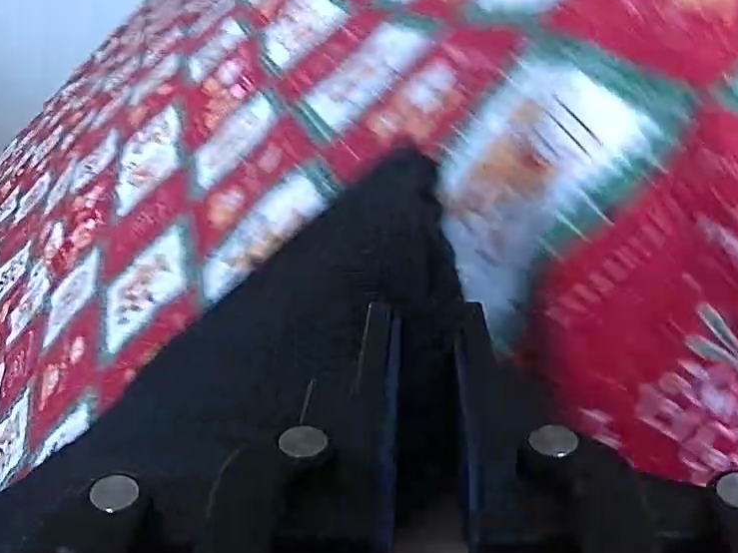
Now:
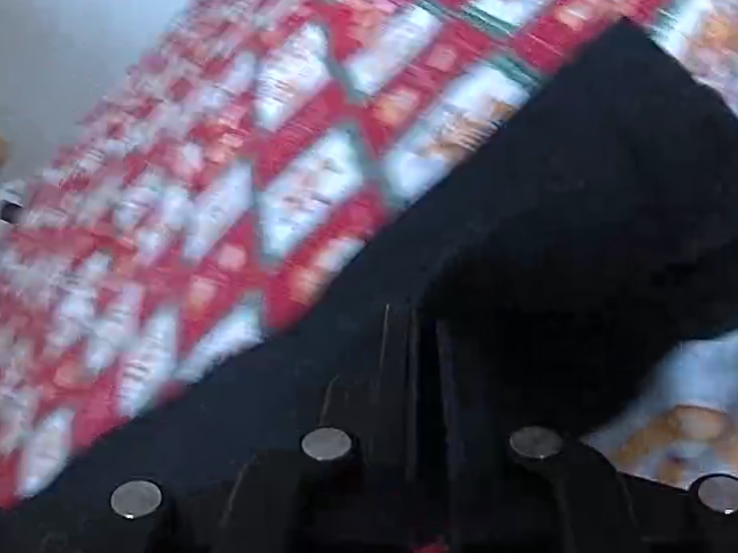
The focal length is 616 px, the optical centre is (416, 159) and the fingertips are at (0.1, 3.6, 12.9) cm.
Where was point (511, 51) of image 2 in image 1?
[324, 160]
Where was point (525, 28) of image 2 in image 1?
[341, 134]
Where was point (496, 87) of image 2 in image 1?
[302, 198]
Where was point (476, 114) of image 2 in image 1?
[279, 227]
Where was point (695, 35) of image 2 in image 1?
[480, 162]
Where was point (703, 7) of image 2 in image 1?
[493, 129]
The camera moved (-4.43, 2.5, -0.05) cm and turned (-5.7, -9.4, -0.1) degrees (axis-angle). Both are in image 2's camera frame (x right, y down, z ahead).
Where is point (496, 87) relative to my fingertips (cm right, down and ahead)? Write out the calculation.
Same point in image 1: (302, 198)
Lens distortion: small
Corrected for the turn = (302, 198) rotated by (5.7, 9.4, 0.1) degrees = (404, 136)
Shift in x = 404 - 496 = -92 px
Pixels from centre = 404 - 416 = -12 px
Depth = (focal length × move right - pixels from centre × move ahead) / shift = (616 × (-4.43) - (-12) × (-0.05)) / (-92) = (-2728.88 - 0.6) / (-92) = -2729.48 / (-92) = 29.7 cm
Right of the camera = (x - centre x) × depth / focal length = (496 - 416) × 29.7 / 616 = 3.9 cm
Down from the camera = (y - centre y) × depth / focal length = (87 - 159) × 29.7 / 616 = -3.5 cm
From the fingertips = (right, down, depth) - fingertips = (3.9, -3.5, 29.7) - (0.1, 3.6, 12.9) = (3.8, -7.1, 16.8) cm
Between the fingers? no
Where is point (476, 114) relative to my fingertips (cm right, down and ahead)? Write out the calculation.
Same point in image 1: (279, 227)
Lens distortion: small
Corrected for the turn = (279, 227) rotated by (5.7, 9.4, 0.1) degrees = (383, 164)
Shift in x = 383 - 476 = -93 px
Pixels from centre = 383 - 416 = -33 px
Depth = (focal length × move right - pixels from centre × move ahead) / shift = (616 × (-4.43) - (-33) × (-0.05)) / (-93) = (-2728.88 - 1.65) / (-93) = -2730.53 / (-93) = 29.4 cm
Right of the camera = (x - centre x) × depth / focal length = (476 - 416) × 29.4 / 616 = 2.9 cm
Down from the camera = (y - centre y) × depth / focal length = (114 - 159) × 29.4 / 616 = -2.1 cm
From the fingertips = (right, down, depth) - fingertips = (2.9, -2.1, 29.4) - (0.1, 3.6, 12.9) = (2.8, -5.7, 16.5) cm
Between the fingers? no
